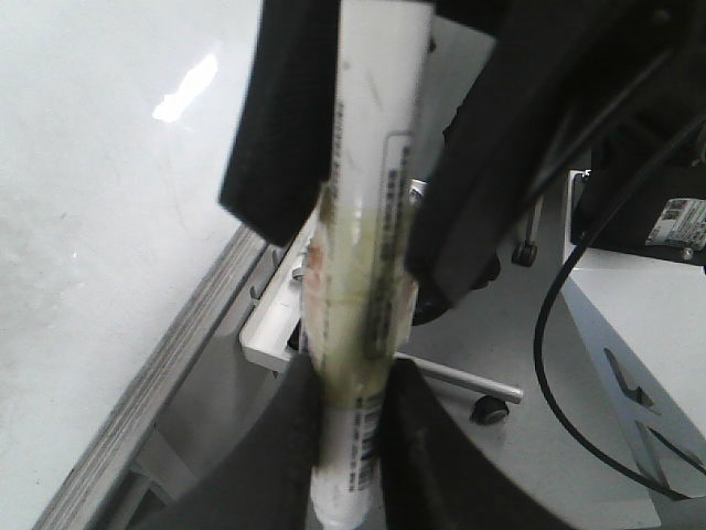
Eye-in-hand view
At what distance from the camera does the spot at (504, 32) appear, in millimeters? 83 mm.
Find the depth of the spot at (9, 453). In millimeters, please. 212 mm.
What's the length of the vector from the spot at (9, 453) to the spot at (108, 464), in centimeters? 3.8 cm.
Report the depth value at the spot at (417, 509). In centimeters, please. 7.1 cm.
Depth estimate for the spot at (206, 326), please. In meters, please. 0.278 m.
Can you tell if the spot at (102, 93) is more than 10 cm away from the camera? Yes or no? Yes.
